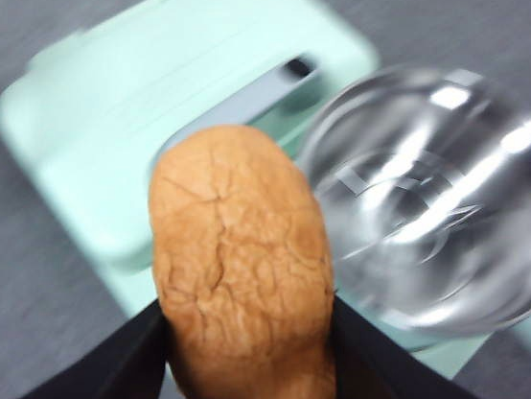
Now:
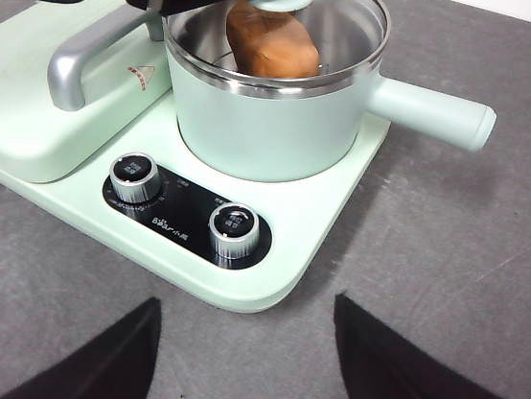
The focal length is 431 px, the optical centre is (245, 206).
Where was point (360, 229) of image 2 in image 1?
hidden
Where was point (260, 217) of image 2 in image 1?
hidden
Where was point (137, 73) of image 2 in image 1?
hidden
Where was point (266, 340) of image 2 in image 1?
out of view
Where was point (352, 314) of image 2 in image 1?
on the gripper
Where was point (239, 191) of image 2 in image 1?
hidden
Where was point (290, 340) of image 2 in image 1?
out of view
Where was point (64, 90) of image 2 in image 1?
hidden
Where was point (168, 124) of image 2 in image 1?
hidden
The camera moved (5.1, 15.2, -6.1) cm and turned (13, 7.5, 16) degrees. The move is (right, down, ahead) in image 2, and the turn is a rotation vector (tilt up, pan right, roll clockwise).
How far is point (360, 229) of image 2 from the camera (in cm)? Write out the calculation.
Same point in image 1: hidden, so can't triangulate
Estimated depth ≈ 37.4 cm
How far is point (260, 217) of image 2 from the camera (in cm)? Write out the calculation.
Same point in image 1: hidden, so can't triangulate
Estimated depth ≈ 30.8 cm
